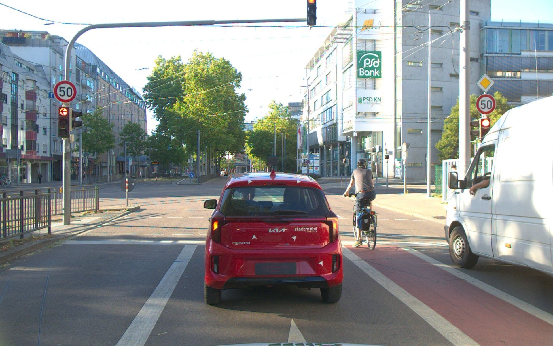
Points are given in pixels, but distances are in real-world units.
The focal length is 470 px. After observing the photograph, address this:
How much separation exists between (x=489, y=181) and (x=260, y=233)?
4.03 m

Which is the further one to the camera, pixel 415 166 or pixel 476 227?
pixel 415 166

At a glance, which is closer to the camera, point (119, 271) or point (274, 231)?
point (274, 231)

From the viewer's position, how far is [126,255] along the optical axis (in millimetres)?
8444

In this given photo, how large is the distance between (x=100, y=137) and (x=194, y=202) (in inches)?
1736

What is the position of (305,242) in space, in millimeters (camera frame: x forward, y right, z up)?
(5115, 272, -757)

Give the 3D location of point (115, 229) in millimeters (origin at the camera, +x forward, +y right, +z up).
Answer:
(12127, -4311, -1460)

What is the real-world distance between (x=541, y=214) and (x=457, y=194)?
2.33 meters

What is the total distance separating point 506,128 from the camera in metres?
6.84

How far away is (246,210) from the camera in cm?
513

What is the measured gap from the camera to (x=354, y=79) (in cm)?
6678

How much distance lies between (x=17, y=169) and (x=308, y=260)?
6971cm

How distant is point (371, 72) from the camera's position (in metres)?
66.6

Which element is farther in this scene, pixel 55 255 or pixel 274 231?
pixel 55 255

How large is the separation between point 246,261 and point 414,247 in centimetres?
573

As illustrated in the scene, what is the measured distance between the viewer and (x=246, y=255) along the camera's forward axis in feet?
16.4

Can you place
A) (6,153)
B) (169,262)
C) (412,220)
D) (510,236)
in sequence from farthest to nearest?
(6,153)
(412,220)
(169,262)
(510,236)

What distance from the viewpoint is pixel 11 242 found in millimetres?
8999

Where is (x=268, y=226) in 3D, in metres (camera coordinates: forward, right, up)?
(5.07, -0.14, -0.58)

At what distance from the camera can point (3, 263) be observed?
7.53 m

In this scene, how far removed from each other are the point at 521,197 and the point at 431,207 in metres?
13.8

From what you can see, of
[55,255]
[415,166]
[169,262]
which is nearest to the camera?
[169,262]

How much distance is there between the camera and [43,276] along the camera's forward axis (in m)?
6.74
